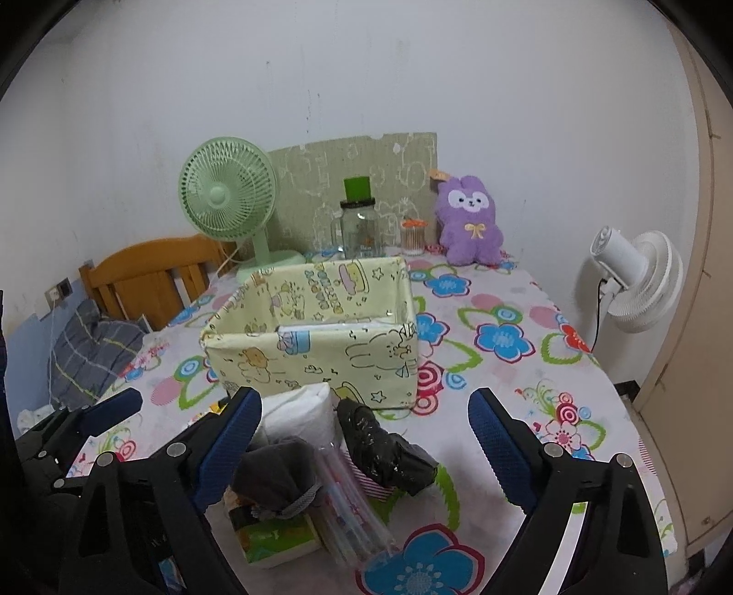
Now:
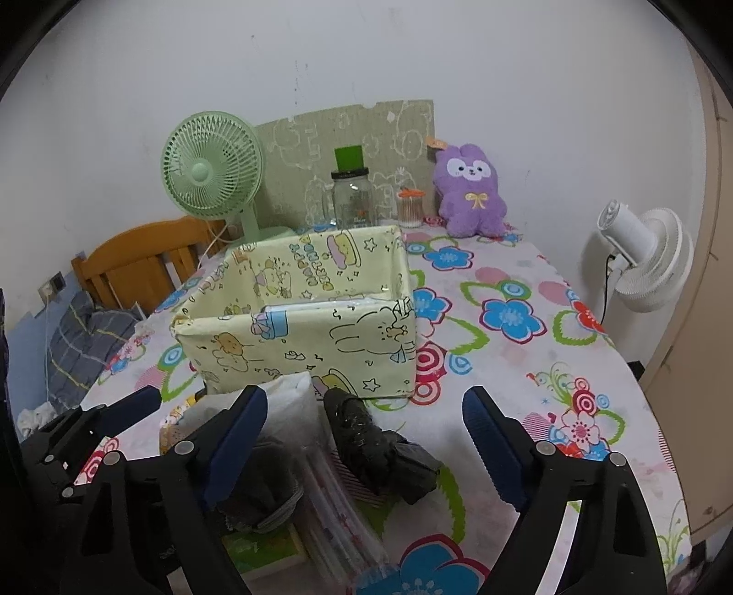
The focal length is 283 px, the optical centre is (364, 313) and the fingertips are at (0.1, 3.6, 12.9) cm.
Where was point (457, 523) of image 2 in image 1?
[453, 514]
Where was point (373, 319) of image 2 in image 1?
[383, 340]
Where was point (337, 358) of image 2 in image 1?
[350, 372]
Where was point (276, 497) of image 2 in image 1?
[299, 487]
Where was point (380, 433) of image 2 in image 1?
[387, 435]
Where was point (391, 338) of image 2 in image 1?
[397, 356]
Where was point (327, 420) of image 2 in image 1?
[339, 426]
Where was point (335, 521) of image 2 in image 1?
[348, 510]
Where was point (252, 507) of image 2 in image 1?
[278, 496]
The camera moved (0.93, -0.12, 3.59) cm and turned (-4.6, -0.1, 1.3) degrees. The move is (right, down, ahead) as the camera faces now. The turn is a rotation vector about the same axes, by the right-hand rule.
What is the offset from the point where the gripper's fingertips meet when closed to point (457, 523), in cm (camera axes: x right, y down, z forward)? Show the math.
Same point in image 1: (453, 514)
Lens distortion: too large to triangulate
Depth ≈ 13.6 cm
Right of the camera ≈ 6.0 cm
Down from the camera ≈ 13.4 cm
From the fingertips = (right, down, depth) − fingertips = (6.0, 13.4, 13.6) − (0.1, 3.6, 12.9) = (5.9, 9.8, 0.7) cm
Between the fingers? no
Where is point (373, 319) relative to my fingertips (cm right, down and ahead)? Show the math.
Same point in image 1: (383, 340)
Lens distortion: small
With the camera's turn undone = (383, 340) rotated by (4.6, 0.1, -1.3) degrees = (384, 317)
Shift in x = 384 − 373 = 11 px
Pixels from centre = 384 − 364 = 20 px
Depth = (focal length × move right − pixels from centre × move ahead) ÷ shift = (283 × 0.93 − 20 × 3.59) ÷ 11 = (263.19 − 71.8) ÷ 11 = 191.39 ÷ 11 = 17.4 cm
Right of the camera = (x − centre x) × depth ÷ focal length = (373 − 364) × 17.4 ÷ 283 = 0.6 cm
Down from the camera = (y − centre y) × depth ÷ focal length = (319 − 313) × 17.4 ÷ 283 = 0.4 cm
From the fingertips = (right, down, depth) − fingertips = (0.6, 0.4, 17.4) − (0.1, 3.6, 12.9) = (0.5, -3.2, 4.5) cm
Between the fingers? no
